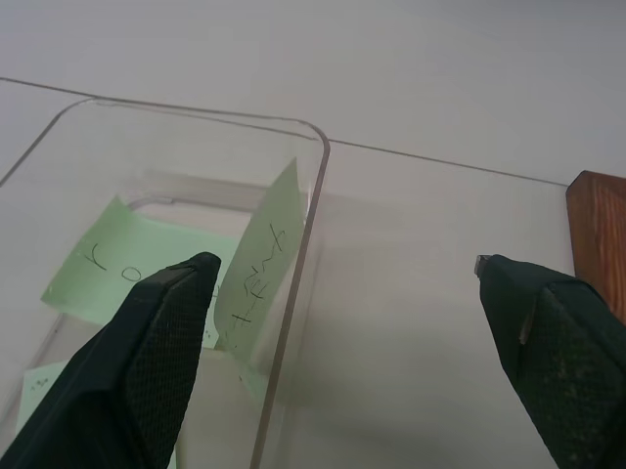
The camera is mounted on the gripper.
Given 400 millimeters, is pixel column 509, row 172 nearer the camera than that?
yes
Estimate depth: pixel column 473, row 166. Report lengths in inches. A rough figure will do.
10 inches
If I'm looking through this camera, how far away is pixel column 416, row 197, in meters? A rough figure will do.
0.23 meters
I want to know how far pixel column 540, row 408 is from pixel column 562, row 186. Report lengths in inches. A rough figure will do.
9 inches
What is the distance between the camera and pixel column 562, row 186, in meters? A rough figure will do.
0.24 meters
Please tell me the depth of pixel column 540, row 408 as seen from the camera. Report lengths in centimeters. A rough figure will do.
7 centimeters
